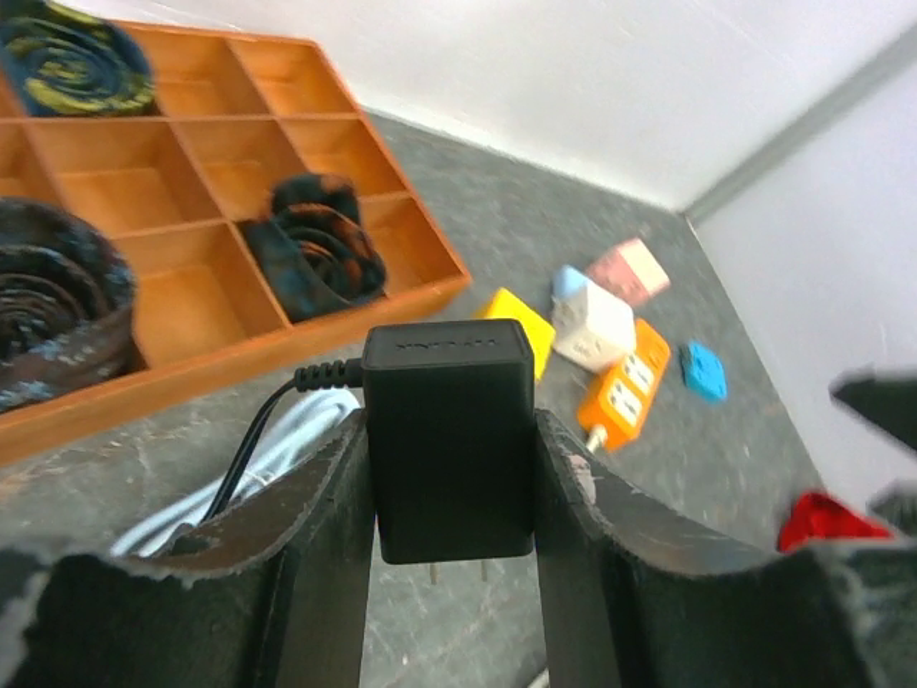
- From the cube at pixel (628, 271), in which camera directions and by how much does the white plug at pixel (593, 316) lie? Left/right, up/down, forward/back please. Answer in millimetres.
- 52 mm left; 50 mm down; 78 mm back
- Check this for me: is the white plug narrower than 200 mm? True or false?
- true
